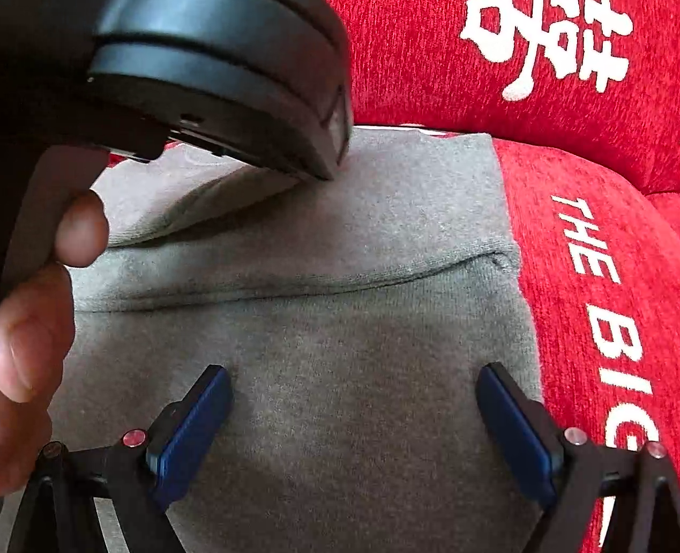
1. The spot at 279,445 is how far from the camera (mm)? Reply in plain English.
In this image, the depth of the spot at 279,445 is roughly 101 mm.
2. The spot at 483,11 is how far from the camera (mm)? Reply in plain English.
In this image, the depth of the spot at 483,11 is roughly 206 mm.
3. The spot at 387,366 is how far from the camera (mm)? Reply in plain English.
In this image, the depth of the spot at 387,366 is roughly 117 mm.
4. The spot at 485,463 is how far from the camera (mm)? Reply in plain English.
In this image, the depth of the spot at 485,463 is roughly 87 mm.
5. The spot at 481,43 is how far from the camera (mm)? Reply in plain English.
In this image, the depth of the spot at 481,43 is roughly 227 mm.
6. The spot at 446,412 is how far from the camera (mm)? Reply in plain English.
In this image, the depth of the spot at 446,412 is roughly 102 mm.
